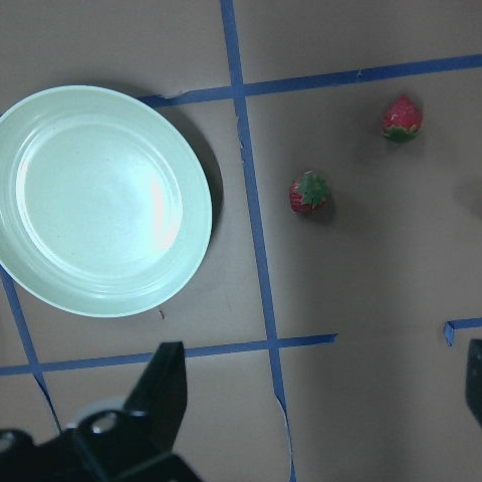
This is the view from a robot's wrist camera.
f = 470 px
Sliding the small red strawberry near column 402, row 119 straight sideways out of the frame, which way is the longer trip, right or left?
left

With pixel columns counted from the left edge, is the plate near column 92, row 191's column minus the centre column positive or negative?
negative

